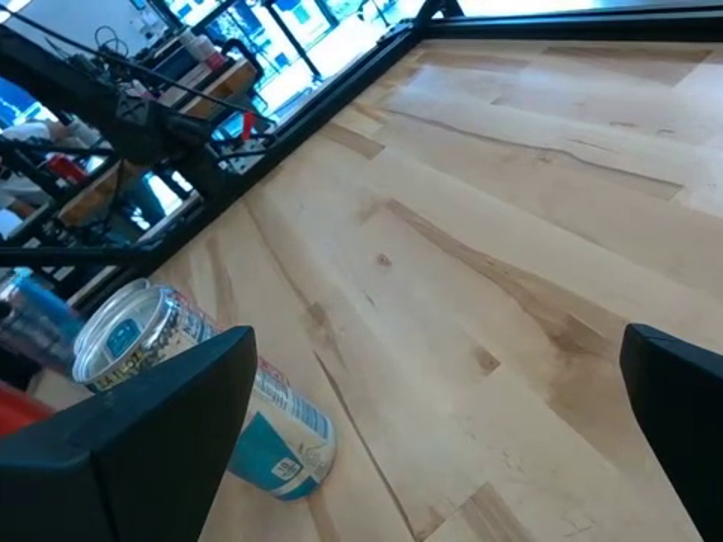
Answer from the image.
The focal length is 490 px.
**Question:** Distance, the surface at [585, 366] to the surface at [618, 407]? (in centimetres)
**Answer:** 2.6 centimetres

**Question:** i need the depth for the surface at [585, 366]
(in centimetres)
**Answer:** 23.1 centimetres

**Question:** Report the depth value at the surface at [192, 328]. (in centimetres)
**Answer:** 23.3 centimetres

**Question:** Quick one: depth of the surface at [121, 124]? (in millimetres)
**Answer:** 602 millimetres

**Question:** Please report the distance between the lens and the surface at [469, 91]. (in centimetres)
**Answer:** 52.2 centimetres

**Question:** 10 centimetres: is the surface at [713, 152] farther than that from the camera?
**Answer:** yep

